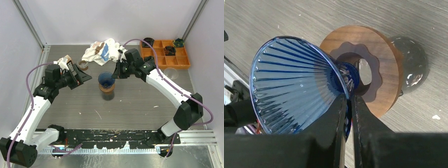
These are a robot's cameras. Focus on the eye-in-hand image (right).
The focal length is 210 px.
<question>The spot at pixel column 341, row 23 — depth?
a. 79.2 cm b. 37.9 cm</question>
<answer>b</answer>
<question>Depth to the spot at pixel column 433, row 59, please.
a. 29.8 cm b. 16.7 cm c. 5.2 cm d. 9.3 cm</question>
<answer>a</answer>
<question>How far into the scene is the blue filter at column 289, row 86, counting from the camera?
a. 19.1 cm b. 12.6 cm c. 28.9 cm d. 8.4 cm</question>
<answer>a</answer>
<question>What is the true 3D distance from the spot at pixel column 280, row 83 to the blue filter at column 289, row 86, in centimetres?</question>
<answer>0.9 cm.</answer>
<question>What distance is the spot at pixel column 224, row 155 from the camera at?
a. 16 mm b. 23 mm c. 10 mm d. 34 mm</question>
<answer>d</answer>
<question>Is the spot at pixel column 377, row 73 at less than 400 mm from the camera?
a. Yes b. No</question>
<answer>a</answer>
